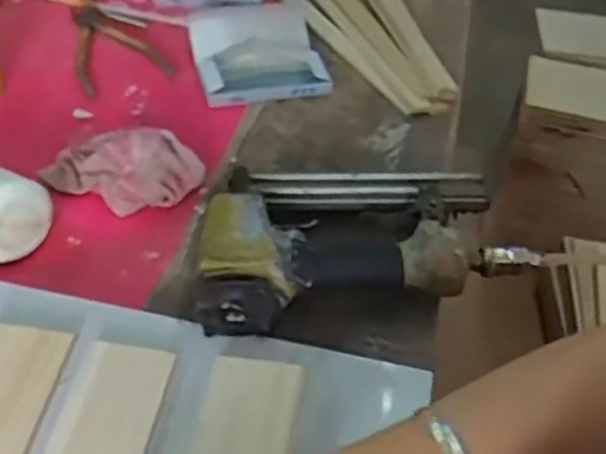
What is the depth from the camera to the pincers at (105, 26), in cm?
77.1
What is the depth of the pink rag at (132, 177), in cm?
62.6
